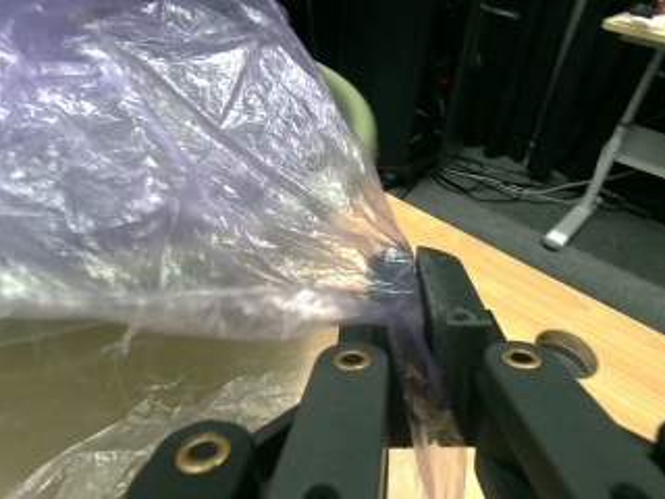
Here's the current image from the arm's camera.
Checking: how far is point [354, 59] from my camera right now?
1.50 m
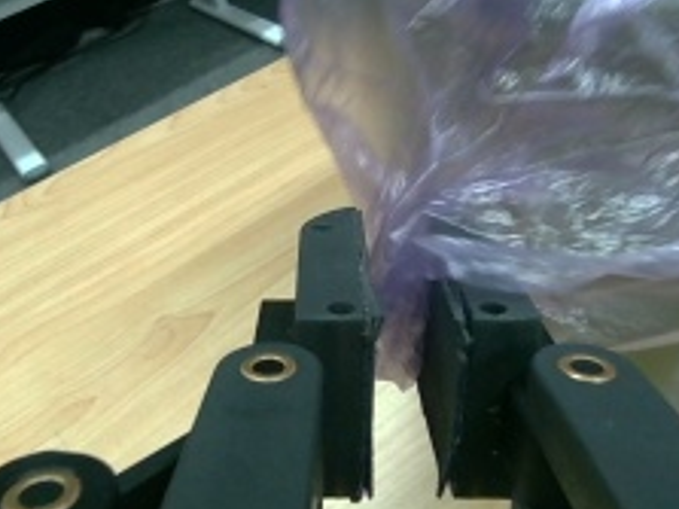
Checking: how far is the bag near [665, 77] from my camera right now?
0.10 m
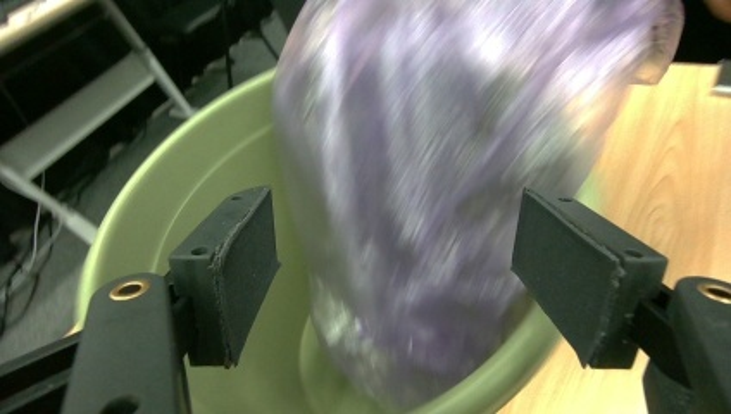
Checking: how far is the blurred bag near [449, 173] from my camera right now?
0.10 m
